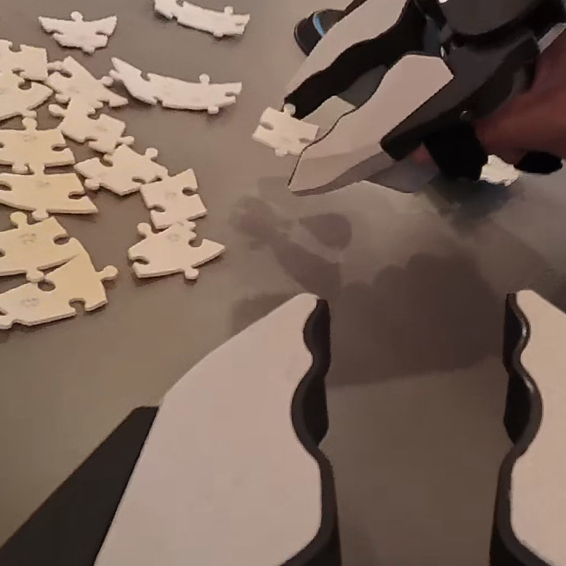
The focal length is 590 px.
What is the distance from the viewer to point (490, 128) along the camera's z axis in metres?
0.261

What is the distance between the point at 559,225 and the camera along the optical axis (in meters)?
0.375

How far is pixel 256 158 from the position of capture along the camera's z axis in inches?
13.46

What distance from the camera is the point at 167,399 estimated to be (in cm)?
9.9

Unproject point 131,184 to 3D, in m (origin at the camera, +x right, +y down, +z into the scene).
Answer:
(-0.063, -0.044, 0.300)

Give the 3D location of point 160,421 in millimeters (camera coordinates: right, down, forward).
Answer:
(-17, 21, 94)

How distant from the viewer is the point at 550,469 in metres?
0.072

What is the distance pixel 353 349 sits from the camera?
0.264m

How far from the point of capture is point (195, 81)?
0.376 m

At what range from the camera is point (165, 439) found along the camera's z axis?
9.0 cm

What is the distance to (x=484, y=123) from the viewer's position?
0.261 m
